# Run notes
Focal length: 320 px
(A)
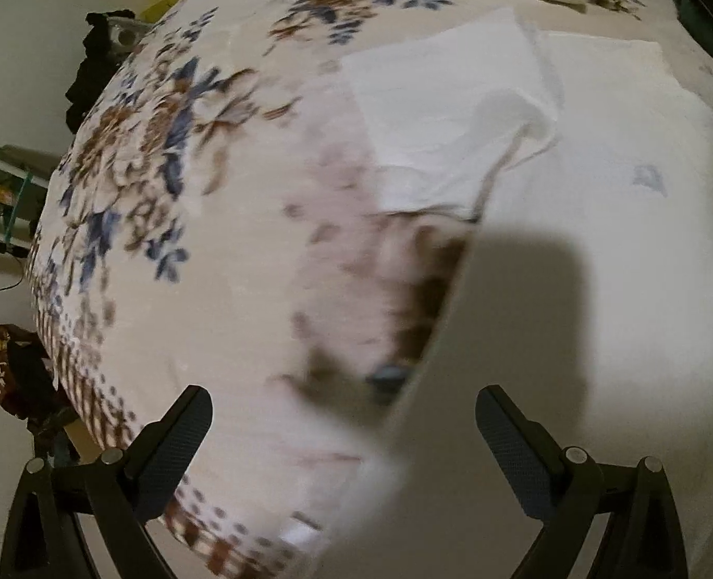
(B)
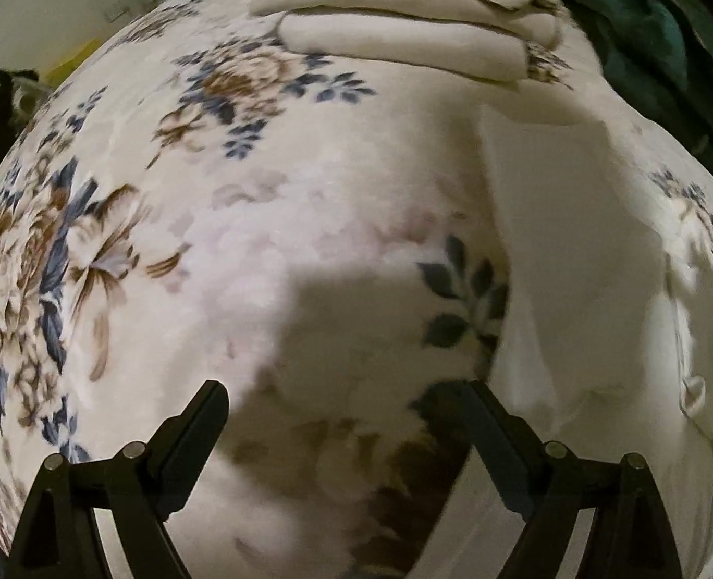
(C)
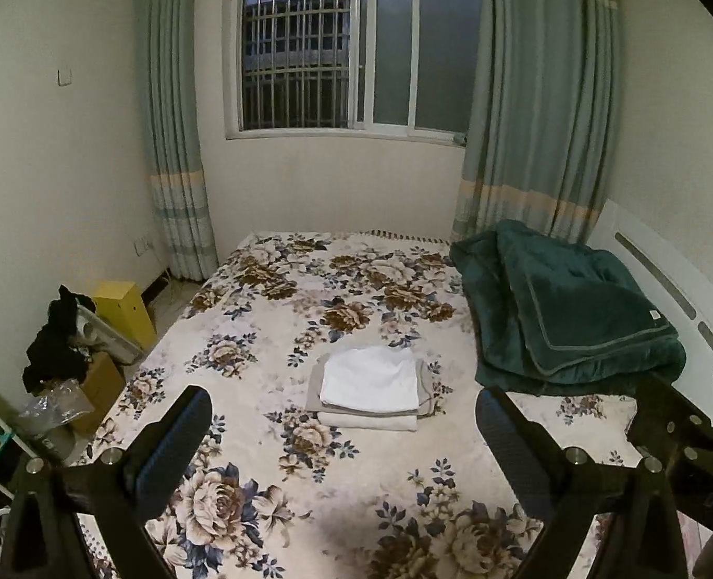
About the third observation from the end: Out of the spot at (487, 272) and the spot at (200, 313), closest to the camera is the spot at (487, 272).
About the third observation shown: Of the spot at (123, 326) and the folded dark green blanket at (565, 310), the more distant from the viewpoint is the spot at (123, 326).
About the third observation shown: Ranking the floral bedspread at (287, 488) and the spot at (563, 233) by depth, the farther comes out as the spot at (563, 233).
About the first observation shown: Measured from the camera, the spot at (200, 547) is 7.3 inches away.
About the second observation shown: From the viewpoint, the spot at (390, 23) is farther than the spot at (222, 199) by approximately 2.0 inches.
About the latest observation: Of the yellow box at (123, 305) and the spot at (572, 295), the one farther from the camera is the yellow box at (123, 305).
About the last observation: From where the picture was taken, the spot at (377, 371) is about 32.7 inches away.
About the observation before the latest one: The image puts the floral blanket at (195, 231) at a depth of 7.7 inches.
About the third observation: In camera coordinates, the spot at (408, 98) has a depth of 64.7 inches.
